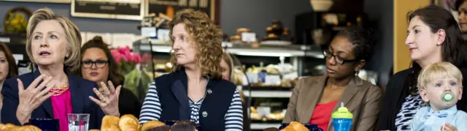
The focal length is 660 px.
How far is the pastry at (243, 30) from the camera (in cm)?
774.6
